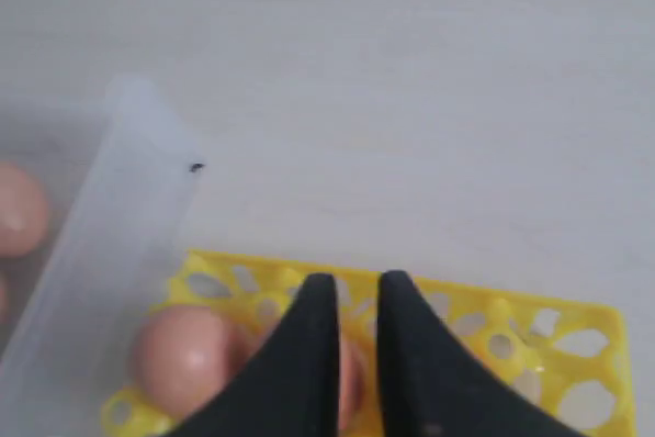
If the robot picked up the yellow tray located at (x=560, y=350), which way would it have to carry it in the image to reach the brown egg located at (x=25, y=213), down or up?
Up
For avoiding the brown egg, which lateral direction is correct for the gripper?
Right
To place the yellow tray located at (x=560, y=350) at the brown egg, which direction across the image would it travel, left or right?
Left
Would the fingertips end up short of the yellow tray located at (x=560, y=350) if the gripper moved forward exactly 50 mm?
Yes
